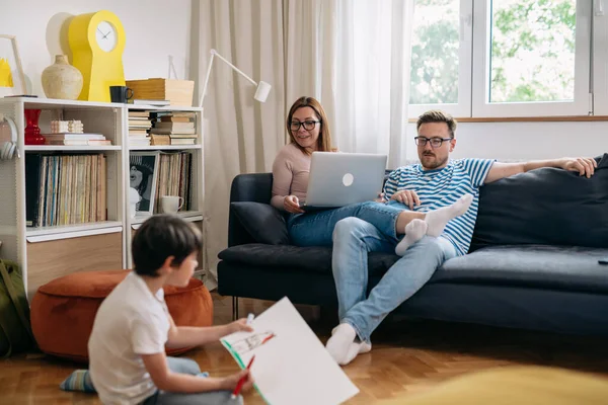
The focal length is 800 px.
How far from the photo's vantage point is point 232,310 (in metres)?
4.05

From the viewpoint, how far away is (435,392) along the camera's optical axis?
856 mm

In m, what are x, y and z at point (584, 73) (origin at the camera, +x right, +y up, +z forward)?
(1.46, 0.67, 4.15)

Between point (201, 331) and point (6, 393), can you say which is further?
point (6, 393)

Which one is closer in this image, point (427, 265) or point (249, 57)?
point (427, 265)

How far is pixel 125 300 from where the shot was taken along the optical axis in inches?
76.1

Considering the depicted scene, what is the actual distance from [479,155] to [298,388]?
9.18ft

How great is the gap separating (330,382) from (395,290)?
127 centimetres

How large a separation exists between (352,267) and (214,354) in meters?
0.67

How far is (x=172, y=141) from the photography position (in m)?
4.25

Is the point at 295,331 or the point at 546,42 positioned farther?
the point at 546,42

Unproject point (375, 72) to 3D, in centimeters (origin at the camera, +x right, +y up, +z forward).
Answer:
(41, 74, 453)

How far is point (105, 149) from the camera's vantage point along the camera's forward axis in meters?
3.83

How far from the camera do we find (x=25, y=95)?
11.9ft

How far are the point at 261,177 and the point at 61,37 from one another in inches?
48.9

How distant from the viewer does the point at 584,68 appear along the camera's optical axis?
13.6 ft

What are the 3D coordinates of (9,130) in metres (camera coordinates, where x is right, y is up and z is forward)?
(-1.26, 0.31, 3.41)

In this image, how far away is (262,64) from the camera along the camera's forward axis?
4848 mm

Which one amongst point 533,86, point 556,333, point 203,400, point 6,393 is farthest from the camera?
point 533,86

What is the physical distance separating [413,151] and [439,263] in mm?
1422

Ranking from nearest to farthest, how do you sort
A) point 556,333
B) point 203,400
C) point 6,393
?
point 203,400, point 6,393, point 556,333

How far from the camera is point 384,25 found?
4.51 metres

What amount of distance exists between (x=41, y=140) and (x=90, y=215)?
1.46 feet
